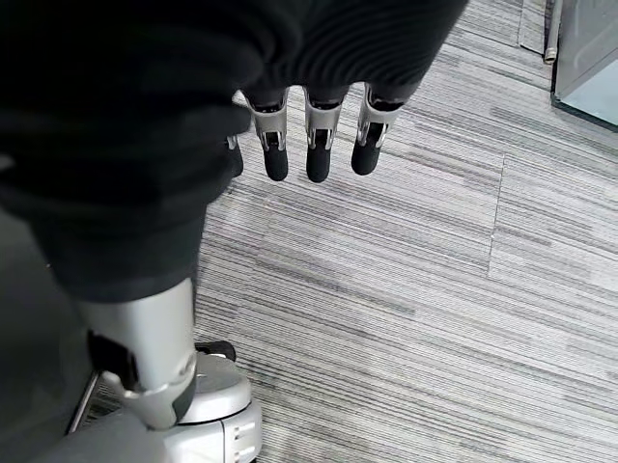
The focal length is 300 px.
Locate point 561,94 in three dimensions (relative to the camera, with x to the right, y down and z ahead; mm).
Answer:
(617, -353, 696)

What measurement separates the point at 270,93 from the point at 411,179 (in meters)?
0.613

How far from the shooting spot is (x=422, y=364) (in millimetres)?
572

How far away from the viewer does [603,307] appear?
615mm

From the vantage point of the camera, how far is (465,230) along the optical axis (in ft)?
2.095

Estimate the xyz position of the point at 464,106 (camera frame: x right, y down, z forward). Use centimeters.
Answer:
(39.7, -32.6, 70.8)

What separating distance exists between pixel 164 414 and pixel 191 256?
4.46 inches

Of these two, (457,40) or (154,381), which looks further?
(457,40)

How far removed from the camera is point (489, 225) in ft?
2.111

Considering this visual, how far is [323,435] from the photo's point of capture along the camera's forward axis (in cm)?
53.8

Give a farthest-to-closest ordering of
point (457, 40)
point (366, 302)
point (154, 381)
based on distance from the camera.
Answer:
point (457, 40) → point (366, 302) → point (154, 381)

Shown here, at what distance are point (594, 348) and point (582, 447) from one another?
18.5 cm

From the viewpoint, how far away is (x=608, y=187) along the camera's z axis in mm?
679

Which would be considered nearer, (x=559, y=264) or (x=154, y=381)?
(x=154, y=381)

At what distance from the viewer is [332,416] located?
0.545m

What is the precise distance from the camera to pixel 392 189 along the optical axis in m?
0.652

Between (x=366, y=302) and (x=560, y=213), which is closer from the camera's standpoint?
(x=366, y=302)

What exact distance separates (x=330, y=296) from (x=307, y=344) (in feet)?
0.331

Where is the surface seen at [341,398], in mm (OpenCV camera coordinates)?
(86, 276, 553)

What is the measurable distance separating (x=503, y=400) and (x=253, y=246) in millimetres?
551

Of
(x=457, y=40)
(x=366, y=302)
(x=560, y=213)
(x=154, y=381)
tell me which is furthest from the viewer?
(x=457, y=40)

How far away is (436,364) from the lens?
573 millimetres

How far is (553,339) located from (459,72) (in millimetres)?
622
